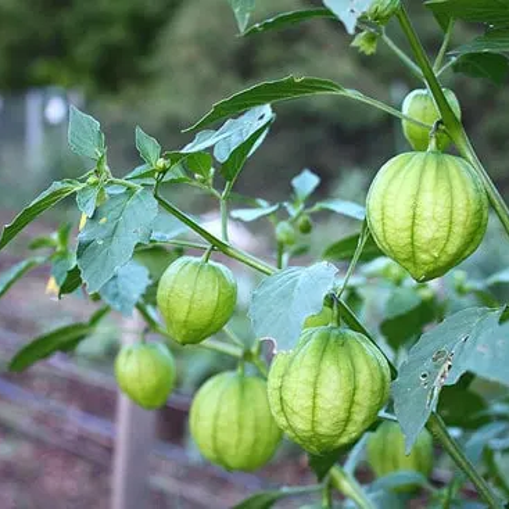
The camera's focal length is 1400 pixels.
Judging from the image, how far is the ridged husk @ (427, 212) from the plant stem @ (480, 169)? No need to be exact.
30 mm.

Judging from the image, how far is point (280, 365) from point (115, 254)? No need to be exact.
77 mm.

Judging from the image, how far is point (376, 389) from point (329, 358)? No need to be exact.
21 mm.

